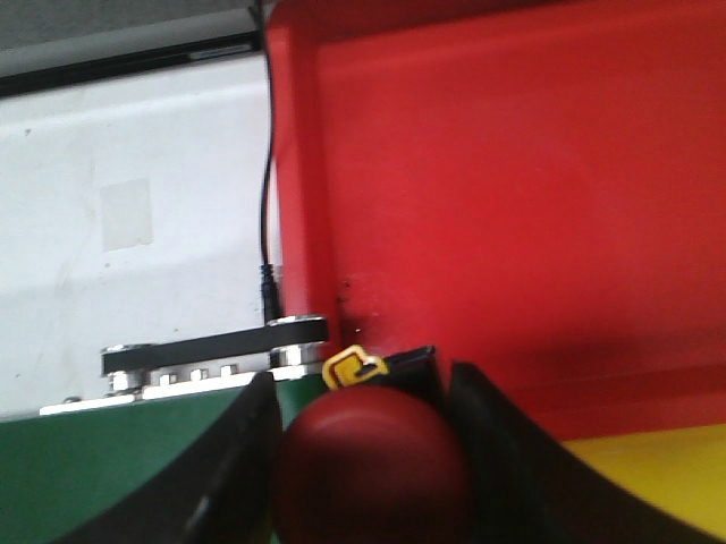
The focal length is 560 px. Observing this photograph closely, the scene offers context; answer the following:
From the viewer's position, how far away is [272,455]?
0.097 metres

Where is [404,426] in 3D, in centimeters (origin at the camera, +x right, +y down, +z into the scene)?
(0.8, 2.9, 9.7)

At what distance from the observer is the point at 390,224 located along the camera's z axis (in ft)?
1.021

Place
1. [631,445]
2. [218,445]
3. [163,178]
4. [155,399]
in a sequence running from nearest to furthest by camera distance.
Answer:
[218,445], [155,399], [631,445], [163,178]

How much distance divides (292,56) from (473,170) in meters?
0.119

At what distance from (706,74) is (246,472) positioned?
33.0 centimetres

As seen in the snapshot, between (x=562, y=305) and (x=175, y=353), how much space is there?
0.633 feet

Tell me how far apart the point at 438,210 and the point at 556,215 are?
2.46 inches

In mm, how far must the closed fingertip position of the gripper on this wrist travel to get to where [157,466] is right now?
155

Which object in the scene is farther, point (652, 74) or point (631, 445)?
point (652, 74)

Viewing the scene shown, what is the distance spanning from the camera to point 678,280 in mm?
286

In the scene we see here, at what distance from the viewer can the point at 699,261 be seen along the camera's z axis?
0.287 meters

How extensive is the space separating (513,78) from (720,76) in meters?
0.109

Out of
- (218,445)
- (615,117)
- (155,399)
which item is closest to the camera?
(218,445)

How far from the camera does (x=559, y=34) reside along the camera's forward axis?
319 millimetres

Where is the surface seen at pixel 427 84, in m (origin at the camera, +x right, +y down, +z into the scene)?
(0.039, -0.101, 0.324)

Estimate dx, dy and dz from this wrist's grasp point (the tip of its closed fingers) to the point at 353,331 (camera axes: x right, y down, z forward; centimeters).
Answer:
(-0.6, 0.7, 18.5)

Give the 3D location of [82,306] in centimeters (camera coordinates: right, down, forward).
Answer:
(-16.2, 2.8, 32.9)

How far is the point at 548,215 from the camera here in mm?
301

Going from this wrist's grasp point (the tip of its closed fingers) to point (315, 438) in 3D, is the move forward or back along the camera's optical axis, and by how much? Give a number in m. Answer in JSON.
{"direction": "back", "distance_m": 0.019}

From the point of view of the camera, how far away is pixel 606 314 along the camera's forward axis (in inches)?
11.30

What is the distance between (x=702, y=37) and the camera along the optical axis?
30.9 centimetres

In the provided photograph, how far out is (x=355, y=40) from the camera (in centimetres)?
33.3

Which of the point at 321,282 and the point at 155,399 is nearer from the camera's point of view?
the point at 155,399

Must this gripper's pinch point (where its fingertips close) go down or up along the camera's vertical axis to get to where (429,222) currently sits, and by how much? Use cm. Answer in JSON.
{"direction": "up", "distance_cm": 5.2}

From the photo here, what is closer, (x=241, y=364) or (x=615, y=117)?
(x=241, y=364)

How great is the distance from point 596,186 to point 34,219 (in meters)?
0.329
